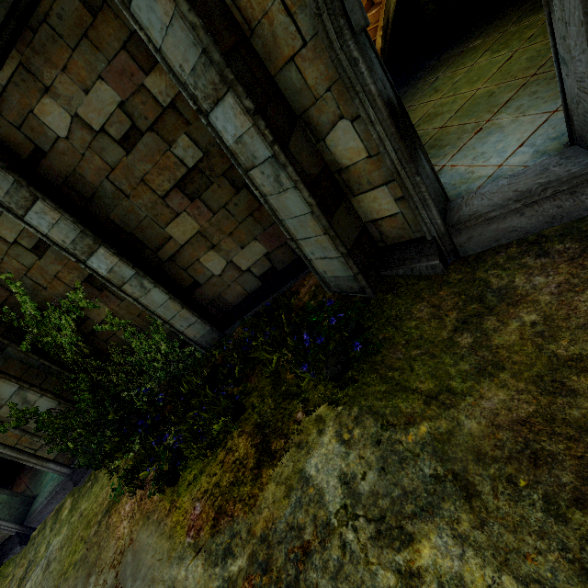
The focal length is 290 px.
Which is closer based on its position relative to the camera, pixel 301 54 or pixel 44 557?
pixel 301 54

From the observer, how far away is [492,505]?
234 centimetres

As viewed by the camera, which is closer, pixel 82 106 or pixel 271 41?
pixel 271 41

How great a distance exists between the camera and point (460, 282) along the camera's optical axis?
3945 millimetres

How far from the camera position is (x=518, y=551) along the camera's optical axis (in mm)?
2111

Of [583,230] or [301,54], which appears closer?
[301,54]

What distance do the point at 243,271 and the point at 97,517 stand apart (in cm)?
554

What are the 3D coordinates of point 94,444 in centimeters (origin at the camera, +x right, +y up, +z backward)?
(-465, -350, -684)

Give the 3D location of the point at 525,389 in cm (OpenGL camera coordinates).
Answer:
(213, -87, -271)

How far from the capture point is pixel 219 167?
5336 millimetres

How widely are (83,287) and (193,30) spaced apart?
18.5ft

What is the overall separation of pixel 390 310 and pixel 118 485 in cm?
622

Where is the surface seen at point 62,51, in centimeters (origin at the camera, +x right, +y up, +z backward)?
(-347, 363, -441)

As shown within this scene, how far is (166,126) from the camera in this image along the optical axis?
497 centimetres

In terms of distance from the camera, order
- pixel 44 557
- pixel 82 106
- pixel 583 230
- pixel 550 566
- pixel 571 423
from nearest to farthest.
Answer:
pixel 550 566 < pixel 571 423 < pixel 583 230 < pixel 82 106 < pixel 44 557

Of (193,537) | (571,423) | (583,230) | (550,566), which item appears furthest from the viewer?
(193,537)

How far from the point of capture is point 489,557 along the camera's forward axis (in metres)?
2.17

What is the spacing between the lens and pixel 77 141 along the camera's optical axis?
16.5 feet

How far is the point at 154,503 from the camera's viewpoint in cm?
479

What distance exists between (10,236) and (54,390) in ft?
11.3

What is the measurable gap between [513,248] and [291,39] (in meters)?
3.60

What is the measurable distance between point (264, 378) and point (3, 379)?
5840 millimetres

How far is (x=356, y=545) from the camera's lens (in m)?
2.63
